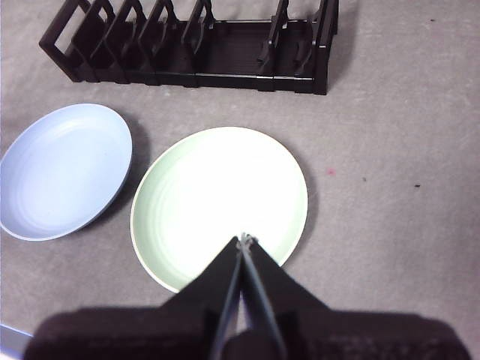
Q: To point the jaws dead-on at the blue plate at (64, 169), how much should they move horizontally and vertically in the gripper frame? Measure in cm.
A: Left by 24.9cm and down by 8.4cm
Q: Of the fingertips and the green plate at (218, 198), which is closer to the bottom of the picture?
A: The fingertips
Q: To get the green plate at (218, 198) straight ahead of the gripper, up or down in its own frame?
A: Down
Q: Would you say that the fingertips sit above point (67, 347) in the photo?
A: Yes
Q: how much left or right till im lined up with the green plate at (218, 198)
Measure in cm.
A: Left by 3.3cm
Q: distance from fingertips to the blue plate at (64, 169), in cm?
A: 42.5cm
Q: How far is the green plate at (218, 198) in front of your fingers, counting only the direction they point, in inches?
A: 10.3in
